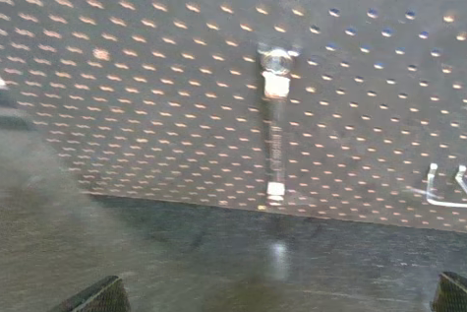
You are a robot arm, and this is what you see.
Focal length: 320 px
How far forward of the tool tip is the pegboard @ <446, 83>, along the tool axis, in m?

0.195 metres

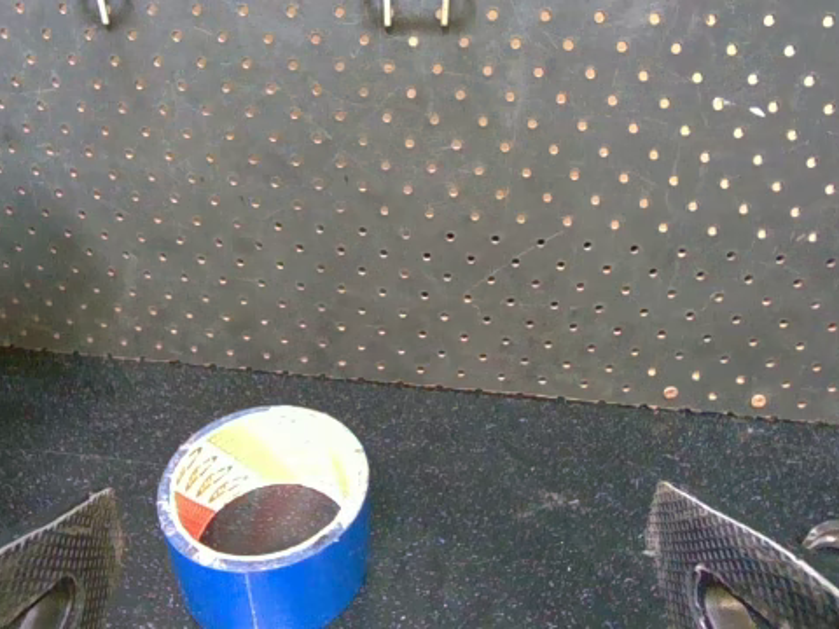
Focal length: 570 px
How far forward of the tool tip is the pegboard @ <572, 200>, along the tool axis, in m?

0.236 metres

